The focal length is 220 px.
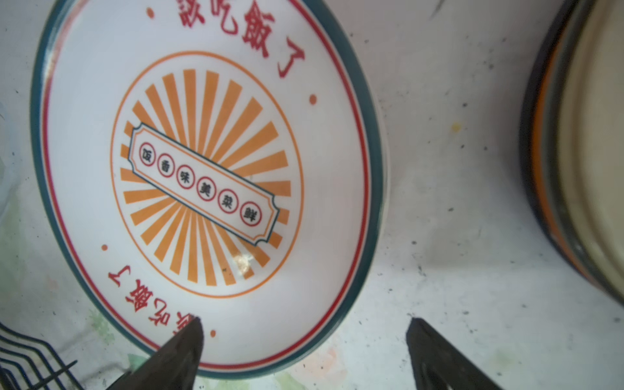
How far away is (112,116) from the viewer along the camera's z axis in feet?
0.39

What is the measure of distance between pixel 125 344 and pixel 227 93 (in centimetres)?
22.7

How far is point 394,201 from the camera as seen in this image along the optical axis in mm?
114

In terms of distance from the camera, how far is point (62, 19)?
9.9cm

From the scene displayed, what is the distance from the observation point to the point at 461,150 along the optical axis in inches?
4.01

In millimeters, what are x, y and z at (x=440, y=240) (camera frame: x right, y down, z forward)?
(69, 16, 111)

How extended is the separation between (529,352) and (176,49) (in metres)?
0.22

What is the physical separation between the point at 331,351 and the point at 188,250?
106mm

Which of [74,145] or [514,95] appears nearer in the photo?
[514,95]

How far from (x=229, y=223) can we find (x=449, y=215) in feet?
0.36

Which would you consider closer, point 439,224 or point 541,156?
point 541,156

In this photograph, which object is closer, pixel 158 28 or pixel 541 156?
pixel 541 156

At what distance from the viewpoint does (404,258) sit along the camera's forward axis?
0.12 m

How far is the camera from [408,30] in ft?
0.32

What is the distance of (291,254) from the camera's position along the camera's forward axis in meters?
0.11

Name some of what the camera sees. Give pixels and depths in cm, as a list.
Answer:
- sunburst plate (202,169): 11.2 cm

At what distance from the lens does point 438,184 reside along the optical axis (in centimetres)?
10.7

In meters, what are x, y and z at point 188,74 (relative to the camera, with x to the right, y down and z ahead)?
(-0.055, -0.059, 0.103)
